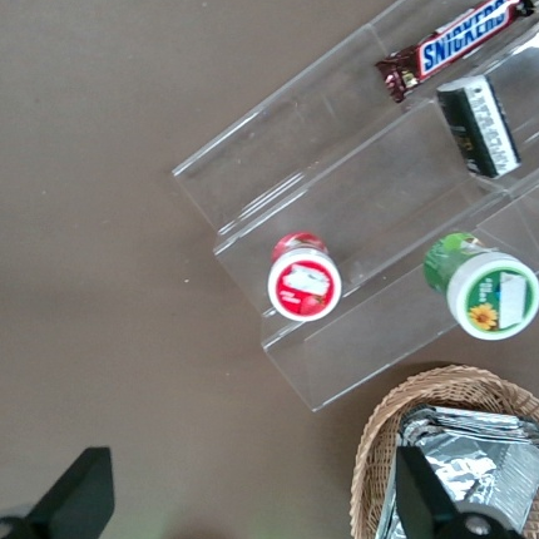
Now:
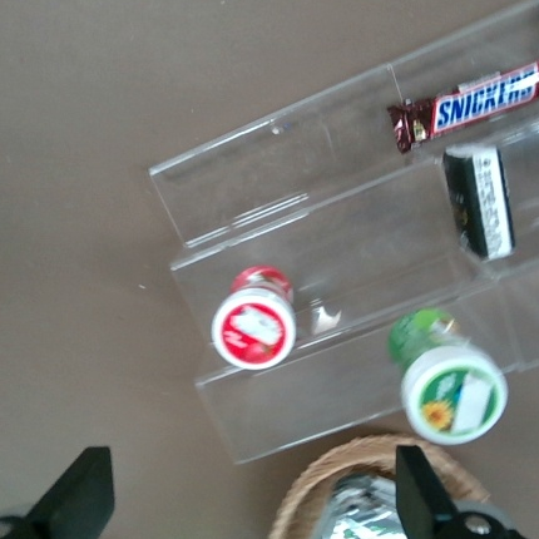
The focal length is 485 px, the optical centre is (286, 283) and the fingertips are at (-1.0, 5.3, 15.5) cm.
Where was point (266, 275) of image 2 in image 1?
[301, 238]
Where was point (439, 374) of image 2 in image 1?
[477, 279]
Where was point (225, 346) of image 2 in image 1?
[282, 305]
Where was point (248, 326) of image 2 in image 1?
[299, 282]
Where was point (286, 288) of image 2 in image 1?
[321, 246]
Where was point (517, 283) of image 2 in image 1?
[528, 194]
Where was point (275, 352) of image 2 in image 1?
[327, 301]
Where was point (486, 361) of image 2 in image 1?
[516, 262]
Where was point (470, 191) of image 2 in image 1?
[469, 118]
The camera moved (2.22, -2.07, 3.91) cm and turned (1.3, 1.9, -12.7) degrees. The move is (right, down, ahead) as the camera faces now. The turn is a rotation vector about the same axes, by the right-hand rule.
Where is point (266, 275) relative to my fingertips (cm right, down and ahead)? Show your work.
Same point in image 1: (301, 238)
Lens distortion: small
With the camera's turn undone = (301, 238) rotated by (-1.3, -1.9, 12.7) degrees = (293, 252)
Shift in x = 293 - 266 = 27 px
Pixels from centre = 293 - 286 = 7 px
Depth = (focal length * move right - pixels from centre * move ahead) / shift = (485 * 2.22 - 7 * 3.91) / 27 = (1076.7 - 27.37) / 27 = 1049.33 / 27 = 38.9 cm
Right of the camera = (x - centre x) * depth / focal length = (266 - 286) * 38.9 / 485 = -1.6 cm
Down from the camera = (y - centre y) * depth / focal length = (275 - 283) * 38.9 / 485 = -0.6 cm
From the fingertips = (right, down, depth) - fingertips = (-1.6, -0.6, 38.9) - (-1.0, 5.3, 15.5) = (-0.6, -5.9, 23.4) cm
Between the fingers? no
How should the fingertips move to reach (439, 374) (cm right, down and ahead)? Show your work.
Same point in image 1: (477, 279)
Lens distortion: small
With the camera's turn undone = (477, 279) rotated by (-1.3, -1.9, 12.7) degrees = (454, 330)
Shift in y = 330 - 374 = -44 px
Pixels from centre = 330 - 283 = 47 px
Depth = (focal length * move down - pixels from centre * move ahead) / shift = (485 * (-2.07) - 47 * 3.91) / (-44) = (-1003.95 - 183.77) / (-44) = -1187.72 / (-44) = 27.0 cm
Right of the camera = (x - centre x) * depth / focal length = (439 - 286) * 27.0 / 485 = 8.5 cm
Down from the camera = (y - centre y) * depth / focal length = (374 - 283) * 27.0 / 485 = 5.1 cm
From the fingertips = (right, down, depth) - fingertips = (8.5, 5.1, 27.0) - (-1.0, 5.3, 15.5) = (9.5, -0.2, 11.5) cm
Between the fingers? no
